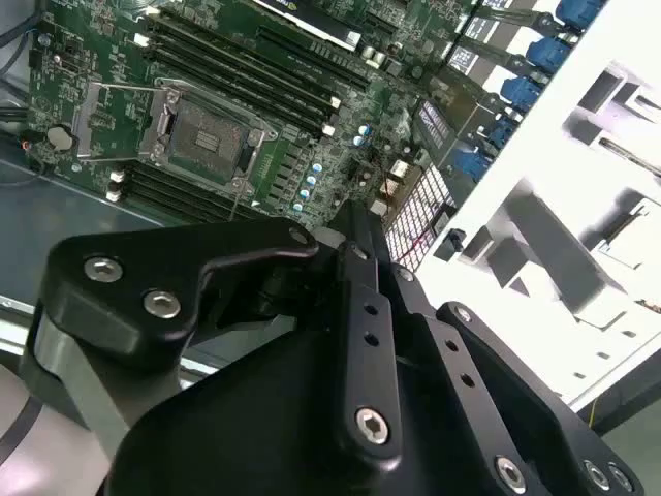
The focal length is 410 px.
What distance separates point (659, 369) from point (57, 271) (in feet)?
7.131

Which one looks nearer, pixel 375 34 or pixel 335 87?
pixel 375 34

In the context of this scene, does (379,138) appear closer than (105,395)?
No

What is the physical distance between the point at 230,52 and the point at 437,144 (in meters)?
0.172

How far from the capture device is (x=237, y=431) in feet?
0.197

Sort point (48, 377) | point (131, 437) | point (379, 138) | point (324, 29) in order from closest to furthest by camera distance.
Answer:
point (131, 437) → point (48, 377) → point (324, 29) → point (379, 138)

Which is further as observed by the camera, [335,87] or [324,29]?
[335,87]

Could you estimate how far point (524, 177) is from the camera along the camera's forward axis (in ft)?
1.190

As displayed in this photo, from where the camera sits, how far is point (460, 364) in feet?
0.284

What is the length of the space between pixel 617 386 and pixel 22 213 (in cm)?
213.6

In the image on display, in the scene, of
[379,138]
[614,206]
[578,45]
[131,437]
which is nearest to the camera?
[131,437]

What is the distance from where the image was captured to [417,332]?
0.098 meters

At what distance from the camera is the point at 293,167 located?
352mm

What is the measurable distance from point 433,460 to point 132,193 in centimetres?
36.6

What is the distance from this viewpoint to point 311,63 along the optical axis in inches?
12.08

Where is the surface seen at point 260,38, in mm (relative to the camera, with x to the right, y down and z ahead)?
(-50, -153, 299)

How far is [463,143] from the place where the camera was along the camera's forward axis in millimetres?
224

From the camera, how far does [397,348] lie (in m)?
0.105

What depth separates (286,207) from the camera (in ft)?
1.224

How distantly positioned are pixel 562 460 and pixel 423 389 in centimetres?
2.9

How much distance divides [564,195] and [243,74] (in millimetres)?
299

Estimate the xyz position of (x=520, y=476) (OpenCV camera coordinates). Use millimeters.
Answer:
(30, 37, 64)

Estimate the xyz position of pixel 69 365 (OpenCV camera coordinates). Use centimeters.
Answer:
(-4.5, 2.1, 7.0)
